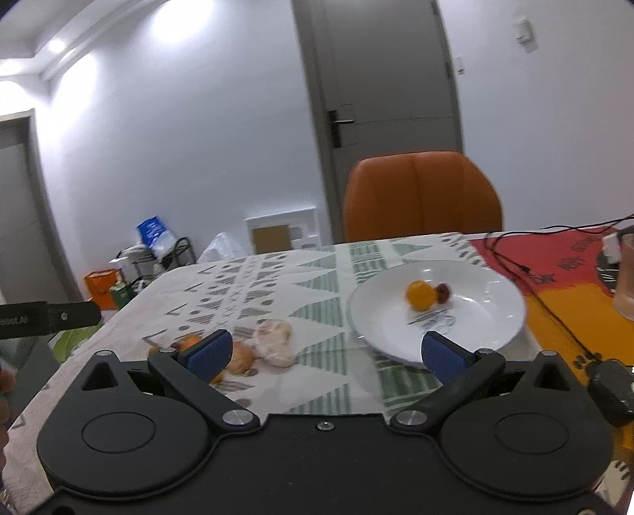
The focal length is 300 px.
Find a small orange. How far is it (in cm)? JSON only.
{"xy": [419, 294], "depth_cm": 33.6}
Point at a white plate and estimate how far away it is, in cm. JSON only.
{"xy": [485, 310], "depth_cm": 31.9}
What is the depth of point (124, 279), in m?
1.944
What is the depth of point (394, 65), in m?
1.434
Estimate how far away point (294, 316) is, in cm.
39.6
